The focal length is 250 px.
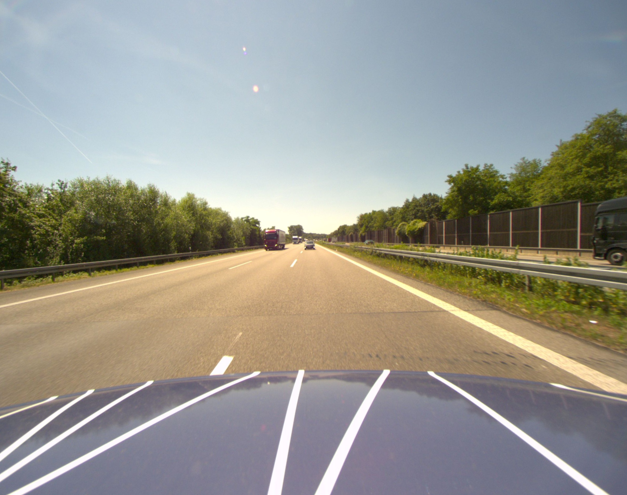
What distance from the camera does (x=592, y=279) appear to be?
476cm

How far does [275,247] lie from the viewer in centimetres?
4619

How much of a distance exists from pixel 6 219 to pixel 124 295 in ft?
43.6

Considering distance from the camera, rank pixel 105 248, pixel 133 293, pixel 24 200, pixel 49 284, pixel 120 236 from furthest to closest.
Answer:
pixel 120 236 > pixel 105 248 > pixel 24 200 > pixel 49 284 > pixel 133 293

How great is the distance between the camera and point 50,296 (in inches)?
341

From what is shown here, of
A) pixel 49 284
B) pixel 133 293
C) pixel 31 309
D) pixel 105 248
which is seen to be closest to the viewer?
pixel 31 309

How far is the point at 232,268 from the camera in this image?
16.1 m

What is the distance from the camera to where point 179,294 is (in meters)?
8.31

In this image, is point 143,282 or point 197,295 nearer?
point 197,295

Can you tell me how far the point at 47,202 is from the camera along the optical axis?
17188 mm

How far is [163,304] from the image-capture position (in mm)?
6940

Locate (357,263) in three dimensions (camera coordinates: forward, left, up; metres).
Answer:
(16.69, -2.78, -1.07)

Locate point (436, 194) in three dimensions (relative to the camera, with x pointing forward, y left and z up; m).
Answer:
(64.90, -30.53, 13.22)

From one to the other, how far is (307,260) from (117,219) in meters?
15.7

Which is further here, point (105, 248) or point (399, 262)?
point (105, 248)

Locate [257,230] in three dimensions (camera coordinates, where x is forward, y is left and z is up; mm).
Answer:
(64400, 14908, 4353)

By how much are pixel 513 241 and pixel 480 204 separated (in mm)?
8498

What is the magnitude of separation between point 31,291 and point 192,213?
2534 centimetres

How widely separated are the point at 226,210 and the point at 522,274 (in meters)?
44.8

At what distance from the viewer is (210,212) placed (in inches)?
1477

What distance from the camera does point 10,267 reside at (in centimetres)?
1305

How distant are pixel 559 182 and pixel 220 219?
44.0 metres
